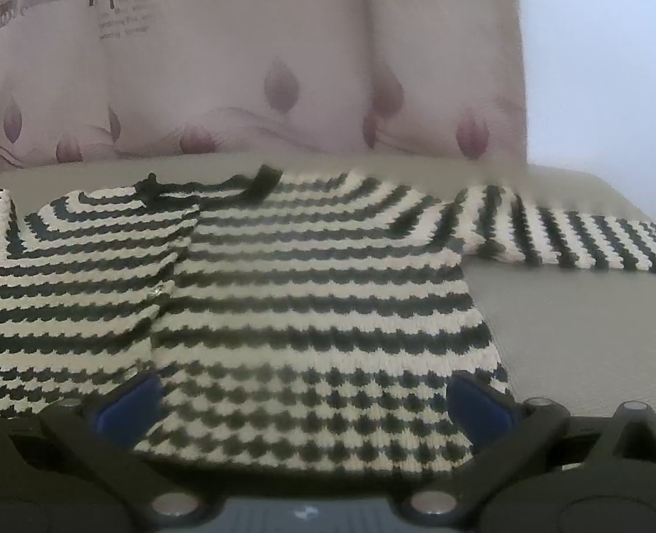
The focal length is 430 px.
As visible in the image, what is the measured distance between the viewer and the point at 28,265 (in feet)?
1.20

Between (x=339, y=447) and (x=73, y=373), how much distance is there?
18.0 cm

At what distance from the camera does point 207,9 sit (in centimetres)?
54.4

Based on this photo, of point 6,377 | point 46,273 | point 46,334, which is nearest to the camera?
point 6,377

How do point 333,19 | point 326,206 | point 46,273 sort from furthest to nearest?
point 333,19
point 326,206
point 46,273

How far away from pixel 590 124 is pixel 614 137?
59 millimetres

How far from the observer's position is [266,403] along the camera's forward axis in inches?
9.58

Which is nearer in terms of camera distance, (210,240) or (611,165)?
(210,240)

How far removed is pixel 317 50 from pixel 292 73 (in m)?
0.05

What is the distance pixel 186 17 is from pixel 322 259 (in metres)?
0.44

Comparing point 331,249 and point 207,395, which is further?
point 331,249

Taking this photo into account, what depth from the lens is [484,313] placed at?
316 millimetres

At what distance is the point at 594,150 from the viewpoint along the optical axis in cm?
64.7

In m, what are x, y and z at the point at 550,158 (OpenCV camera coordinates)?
(0.377, -0.181, 0.662)

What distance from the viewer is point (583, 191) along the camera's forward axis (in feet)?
1.84

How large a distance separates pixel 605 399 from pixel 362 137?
52.3 cm

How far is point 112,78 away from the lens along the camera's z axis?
22.85 inches

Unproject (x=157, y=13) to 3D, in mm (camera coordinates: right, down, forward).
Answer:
(-242, -370, 529)

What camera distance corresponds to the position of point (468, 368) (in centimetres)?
26.8

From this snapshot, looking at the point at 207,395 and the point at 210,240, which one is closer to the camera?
the point at 207,395

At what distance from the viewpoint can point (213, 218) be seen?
0.45m

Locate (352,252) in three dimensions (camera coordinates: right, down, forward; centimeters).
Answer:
(2.1, -1.2, 39.0)

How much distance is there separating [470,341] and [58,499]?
0.902 ft
